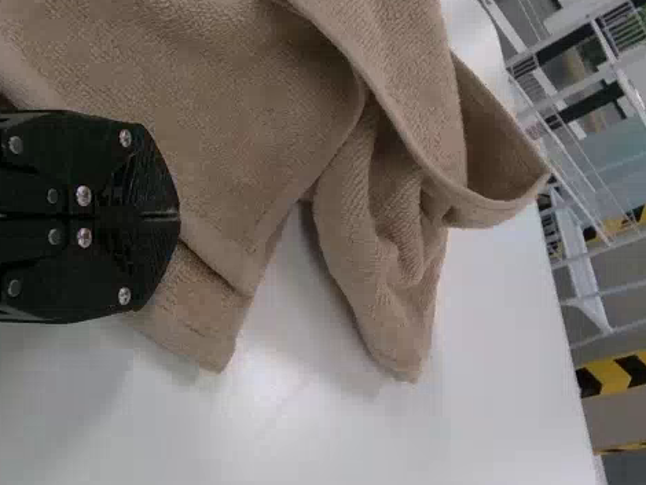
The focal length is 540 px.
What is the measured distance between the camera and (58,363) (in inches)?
6.52

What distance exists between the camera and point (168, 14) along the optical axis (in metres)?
0.204

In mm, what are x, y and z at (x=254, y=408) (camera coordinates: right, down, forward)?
(-26, 64, 216)

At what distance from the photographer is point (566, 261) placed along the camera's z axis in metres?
1.862

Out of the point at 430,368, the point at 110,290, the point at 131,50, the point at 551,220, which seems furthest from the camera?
the point at 551,220

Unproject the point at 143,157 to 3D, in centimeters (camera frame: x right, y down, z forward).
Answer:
(-5.2, -2.5, 16.1)

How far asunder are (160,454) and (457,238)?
0.295 meters

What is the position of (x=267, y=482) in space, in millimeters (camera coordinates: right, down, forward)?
(-20, 89, 206)

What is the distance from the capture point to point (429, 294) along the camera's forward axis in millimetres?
316

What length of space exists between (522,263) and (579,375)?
6.005 feet

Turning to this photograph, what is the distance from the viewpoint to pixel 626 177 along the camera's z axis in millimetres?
2200

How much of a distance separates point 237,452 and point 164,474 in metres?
0.030

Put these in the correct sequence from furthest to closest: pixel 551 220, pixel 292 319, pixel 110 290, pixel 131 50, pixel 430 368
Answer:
pixel 551 220, pixel 430 368, pixel 292 319, pixel 131 50, pixel 110 290

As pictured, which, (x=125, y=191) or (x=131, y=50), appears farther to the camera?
(x=131, y=50)

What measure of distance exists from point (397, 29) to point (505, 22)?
5.946m

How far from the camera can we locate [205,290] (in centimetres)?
21.4

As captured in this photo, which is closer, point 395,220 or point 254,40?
point 254,40

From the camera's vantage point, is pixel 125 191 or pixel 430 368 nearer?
pixel 125 191

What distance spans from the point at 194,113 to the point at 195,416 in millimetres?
116

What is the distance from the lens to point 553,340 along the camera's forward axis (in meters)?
0.491

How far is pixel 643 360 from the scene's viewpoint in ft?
6.337

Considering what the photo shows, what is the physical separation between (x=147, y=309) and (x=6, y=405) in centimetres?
5.2

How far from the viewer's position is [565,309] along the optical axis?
2183 mm
